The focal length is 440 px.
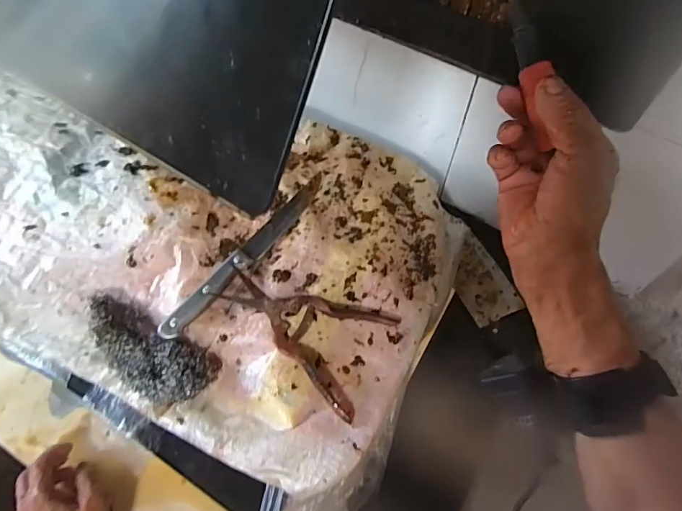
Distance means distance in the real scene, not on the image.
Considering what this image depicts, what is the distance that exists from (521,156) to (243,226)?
323mm

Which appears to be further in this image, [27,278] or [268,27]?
[268,27]

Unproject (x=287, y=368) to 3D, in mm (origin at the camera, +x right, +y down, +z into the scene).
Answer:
(-51, 110, 432)

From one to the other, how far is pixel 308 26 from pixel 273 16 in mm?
68

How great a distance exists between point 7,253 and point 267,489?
1.236 ft

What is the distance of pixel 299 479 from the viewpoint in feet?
1.298

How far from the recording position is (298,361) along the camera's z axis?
0.438 m

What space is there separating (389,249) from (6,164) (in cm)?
46.3

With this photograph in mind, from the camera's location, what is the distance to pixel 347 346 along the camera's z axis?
0.462 meters

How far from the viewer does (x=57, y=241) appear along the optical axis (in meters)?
0.501

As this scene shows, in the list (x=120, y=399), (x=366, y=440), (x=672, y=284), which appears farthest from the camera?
(x=672, y=284)

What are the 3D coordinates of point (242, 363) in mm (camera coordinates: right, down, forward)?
(-98, 108, 450)

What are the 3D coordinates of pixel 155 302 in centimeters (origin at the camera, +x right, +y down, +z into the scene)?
(-19.9, 5.1, 48.7)

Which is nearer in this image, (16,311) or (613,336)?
(613,336)

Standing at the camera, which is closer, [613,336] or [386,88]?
[613,336]

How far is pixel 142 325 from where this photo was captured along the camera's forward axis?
460 mm

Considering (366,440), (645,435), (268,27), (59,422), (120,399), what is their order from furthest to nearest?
(268,27), (59,422), (120,399), (366,440), (645,435)

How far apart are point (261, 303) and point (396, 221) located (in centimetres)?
19.6

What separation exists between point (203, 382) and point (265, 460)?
93mm

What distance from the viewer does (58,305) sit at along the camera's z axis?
1.602 feet

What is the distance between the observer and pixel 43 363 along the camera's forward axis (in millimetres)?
482

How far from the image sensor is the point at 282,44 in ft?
2.785

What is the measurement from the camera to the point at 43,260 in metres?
0.497
